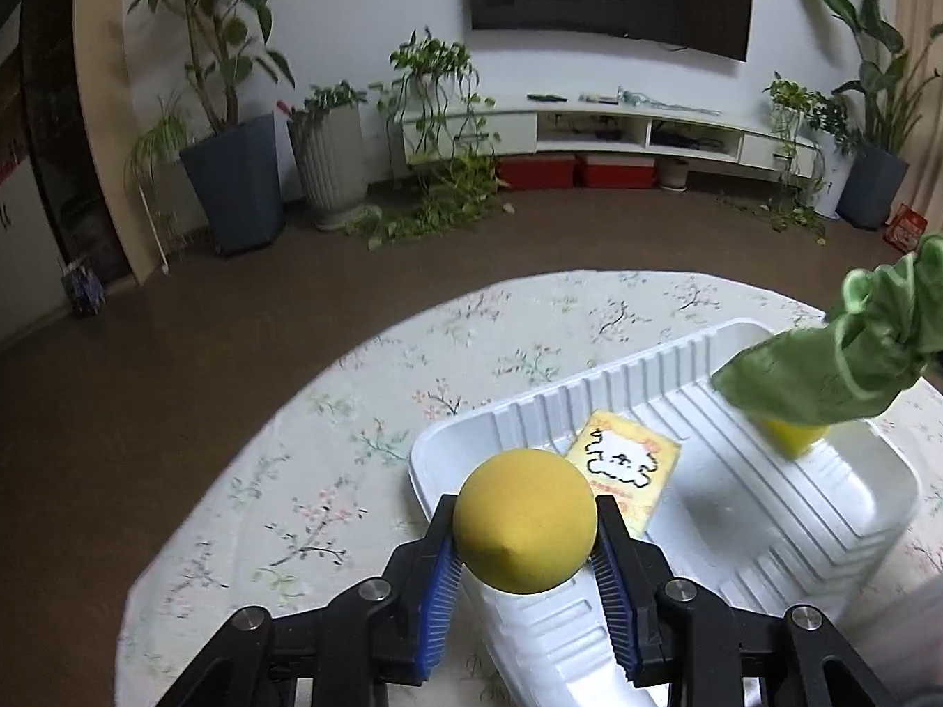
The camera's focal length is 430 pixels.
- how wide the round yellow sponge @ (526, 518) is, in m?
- In reality, the round yellow sponge @ (526, 518) is 0.034m wide.
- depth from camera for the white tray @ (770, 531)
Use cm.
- The distance between the lens and the white tray @ (770, 531) is 20.8cm.
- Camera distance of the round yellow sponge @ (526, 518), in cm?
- The camera sees the round yellow sponge @ (526, 518) at a depth of 8.9cm.
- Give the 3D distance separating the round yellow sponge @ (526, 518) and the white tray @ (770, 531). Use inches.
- The vector from the round yellow sponge @ (526, 518) to the white tray @ (770, 531) has a length of 7.5in.
